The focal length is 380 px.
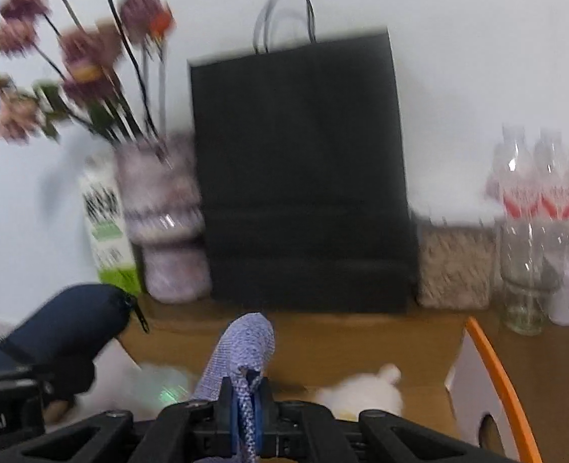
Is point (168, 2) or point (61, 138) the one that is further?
point (61, 138)

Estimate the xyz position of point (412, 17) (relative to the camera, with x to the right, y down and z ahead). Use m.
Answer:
(0.180, -0.301, 0.437)

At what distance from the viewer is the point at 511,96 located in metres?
0.425

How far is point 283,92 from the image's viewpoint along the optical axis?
0.410m

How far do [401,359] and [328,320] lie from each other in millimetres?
68

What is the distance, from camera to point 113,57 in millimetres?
377

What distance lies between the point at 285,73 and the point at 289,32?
13.7 cm

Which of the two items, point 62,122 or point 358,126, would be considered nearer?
point 358,126

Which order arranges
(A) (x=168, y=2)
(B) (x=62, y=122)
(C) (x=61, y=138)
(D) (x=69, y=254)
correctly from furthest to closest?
(D) (x=69, y=254) > (C) (x=61, y=138) > (A) (x=168, y=2) > (B) (x=62, y=122)

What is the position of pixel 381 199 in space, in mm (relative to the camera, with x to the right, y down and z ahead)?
(106, -36, 401)

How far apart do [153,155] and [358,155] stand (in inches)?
9.98

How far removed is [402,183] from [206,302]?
306 millimetres

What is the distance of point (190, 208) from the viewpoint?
0.490 meters

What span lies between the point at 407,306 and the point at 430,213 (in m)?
0.119

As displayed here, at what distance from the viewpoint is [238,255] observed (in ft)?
1.536

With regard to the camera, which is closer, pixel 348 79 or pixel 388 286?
pixel 348 79

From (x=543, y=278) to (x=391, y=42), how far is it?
35.2cm

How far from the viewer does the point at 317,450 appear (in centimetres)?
6.7

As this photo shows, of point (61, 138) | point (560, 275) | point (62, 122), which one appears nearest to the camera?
point (560, 275)

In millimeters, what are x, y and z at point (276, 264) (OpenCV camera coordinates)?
(-9, 40, 455)

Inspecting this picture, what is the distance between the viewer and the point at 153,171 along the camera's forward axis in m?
0.464

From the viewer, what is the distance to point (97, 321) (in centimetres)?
16.8

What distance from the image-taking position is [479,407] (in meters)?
0.203
